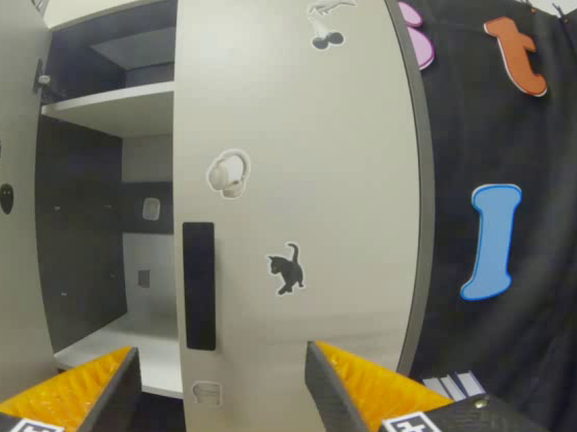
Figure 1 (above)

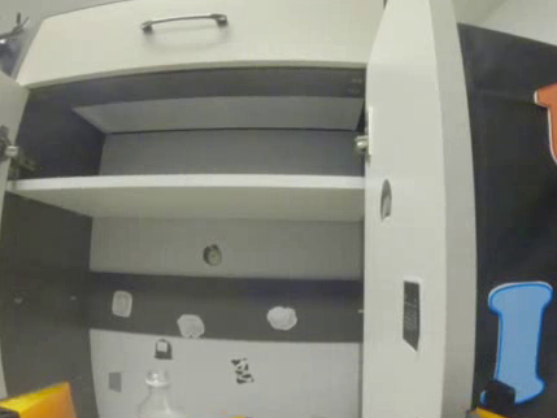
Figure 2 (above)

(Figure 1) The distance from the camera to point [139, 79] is 607 millimeters.
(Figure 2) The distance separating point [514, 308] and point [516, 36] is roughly 761 millimeters.
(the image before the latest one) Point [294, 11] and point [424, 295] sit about 402 millimeters from each other.
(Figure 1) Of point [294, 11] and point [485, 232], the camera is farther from point [485, 232].
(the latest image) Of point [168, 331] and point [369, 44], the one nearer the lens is point [369, 44].
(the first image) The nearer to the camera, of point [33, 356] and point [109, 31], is point [33, 356].
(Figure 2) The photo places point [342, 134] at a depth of 735 millimeters.
